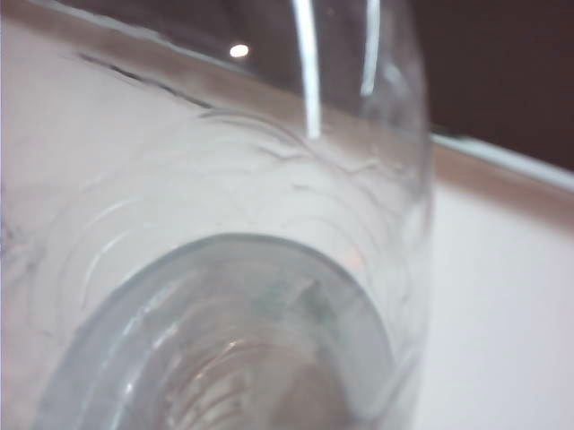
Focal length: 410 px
What's the range from the camera to the point at (502, 71)? Report lengths in cm. Round it. Answer: 44 centimeters
How much more distant than the point at (476, 290) is the point at (504, 86)? Report lengths in cm. Round it. Answer: 14 centimeters
Can you see whether the point at (462, 40) or the point at (481, 311) is farther from the camera? Answer: The point at (462, 40)
